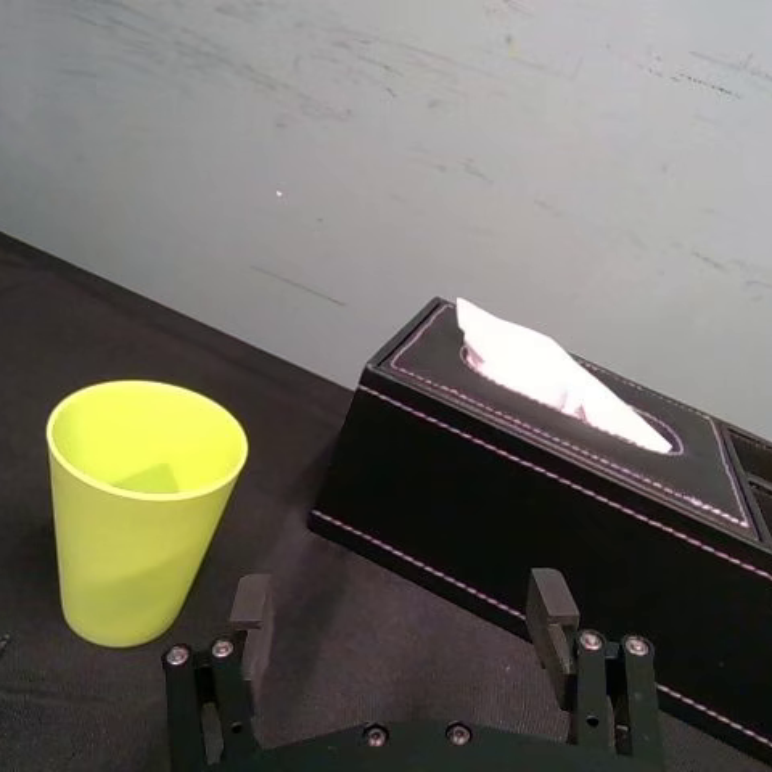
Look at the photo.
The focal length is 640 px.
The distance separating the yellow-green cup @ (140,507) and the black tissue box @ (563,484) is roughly 6.4 in.
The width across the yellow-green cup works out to 2.1 in.
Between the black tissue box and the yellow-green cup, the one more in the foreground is the yellow-green cup.
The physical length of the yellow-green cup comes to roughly 3.7 in.
